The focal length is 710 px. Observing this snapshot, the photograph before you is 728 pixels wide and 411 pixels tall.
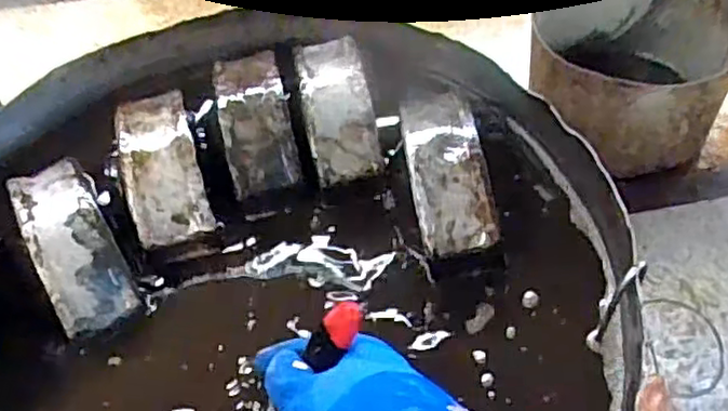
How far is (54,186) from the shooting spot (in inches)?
23.49

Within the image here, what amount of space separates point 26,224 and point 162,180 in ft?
0.358

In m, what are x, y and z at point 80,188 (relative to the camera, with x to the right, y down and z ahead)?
(-0.235, -0.014, 0.592)

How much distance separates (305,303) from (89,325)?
6.45 inches

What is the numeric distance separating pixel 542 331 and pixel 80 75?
485 mm

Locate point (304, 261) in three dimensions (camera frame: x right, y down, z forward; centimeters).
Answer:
(-5.0, 4.6, 59.3)

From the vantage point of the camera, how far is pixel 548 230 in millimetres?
591

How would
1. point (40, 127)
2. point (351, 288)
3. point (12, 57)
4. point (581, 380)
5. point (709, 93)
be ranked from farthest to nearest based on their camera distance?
point (12, 57)
point (709, 93)
point (40, 127)
point (351, 288)
point (581, 380)

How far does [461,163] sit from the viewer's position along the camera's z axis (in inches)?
22.21

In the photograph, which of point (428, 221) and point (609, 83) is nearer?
point (428, 221)

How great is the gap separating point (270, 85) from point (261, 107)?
24mm

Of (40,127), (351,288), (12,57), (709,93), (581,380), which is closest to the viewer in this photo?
(581,380)

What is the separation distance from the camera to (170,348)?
0.555 meters

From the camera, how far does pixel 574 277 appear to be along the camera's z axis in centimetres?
56.3

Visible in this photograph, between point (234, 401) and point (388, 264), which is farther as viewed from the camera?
point (388, 264)

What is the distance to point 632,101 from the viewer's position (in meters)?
0.920

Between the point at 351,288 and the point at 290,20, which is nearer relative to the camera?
the point at 351,288

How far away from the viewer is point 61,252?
55.1cm

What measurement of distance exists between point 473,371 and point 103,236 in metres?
0.305

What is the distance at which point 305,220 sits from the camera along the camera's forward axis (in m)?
0.623

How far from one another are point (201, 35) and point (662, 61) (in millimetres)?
754

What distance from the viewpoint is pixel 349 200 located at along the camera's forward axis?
620 millimetres

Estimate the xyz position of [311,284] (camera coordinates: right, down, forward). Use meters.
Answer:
(-0.042, 0.064, 0.573)
